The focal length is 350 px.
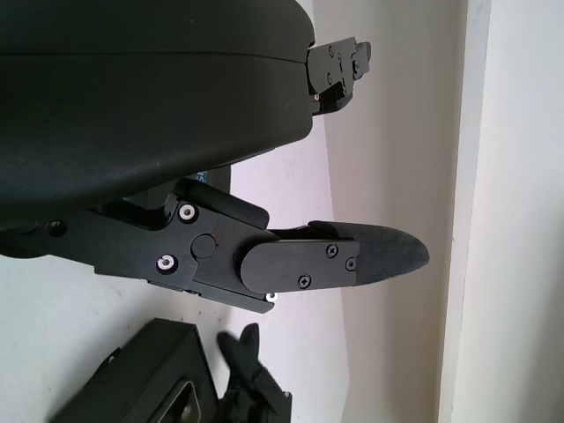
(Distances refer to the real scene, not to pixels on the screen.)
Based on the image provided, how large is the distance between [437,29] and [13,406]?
0.569 metres

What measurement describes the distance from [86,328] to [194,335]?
0.071 metres

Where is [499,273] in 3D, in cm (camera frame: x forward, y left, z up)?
(57.5, -36.5, -11.0)

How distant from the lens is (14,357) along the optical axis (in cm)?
16.6

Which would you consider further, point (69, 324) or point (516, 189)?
point (516, 189)

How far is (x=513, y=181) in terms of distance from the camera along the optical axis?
0.511 meters

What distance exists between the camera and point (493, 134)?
49.2 cm

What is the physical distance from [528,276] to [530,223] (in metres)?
0.098

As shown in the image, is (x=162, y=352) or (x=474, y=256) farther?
(x=474, y=256)

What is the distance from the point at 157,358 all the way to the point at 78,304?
6.0 centimetres

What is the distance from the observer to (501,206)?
53.0cm

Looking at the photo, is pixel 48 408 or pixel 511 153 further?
pixel 511 153

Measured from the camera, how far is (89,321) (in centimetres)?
20.8

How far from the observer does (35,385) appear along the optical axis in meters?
0.177

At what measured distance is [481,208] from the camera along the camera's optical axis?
539 millimetres

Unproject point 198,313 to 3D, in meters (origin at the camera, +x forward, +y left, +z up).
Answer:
(0.306, 0.074, -0.093)

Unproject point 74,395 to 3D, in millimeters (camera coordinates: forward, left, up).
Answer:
(199, 120, -108)

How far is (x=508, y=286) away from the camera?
58.1cm

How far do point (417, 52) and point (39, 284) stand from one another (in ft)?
1.697

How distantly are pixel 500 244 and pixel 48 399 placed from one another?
60.7 centimetres

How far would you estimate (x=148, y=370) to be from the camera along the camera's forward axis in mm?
215
